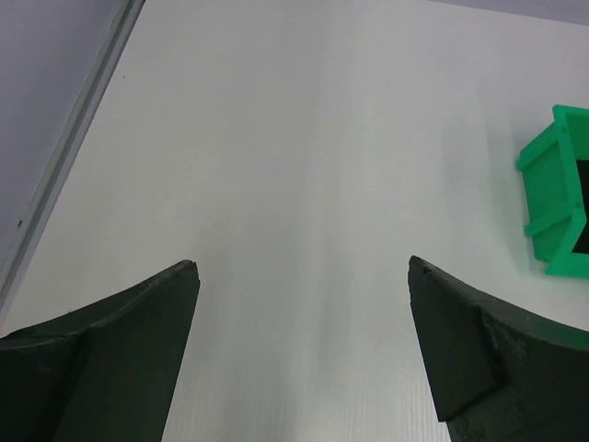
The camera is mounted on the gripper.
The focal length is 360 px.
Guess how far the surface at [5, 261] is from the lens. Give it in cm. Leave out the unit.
37

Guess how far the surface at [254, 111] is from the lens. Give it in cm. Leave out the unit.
45

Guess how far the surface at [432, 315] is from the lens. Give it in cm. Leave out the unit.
12

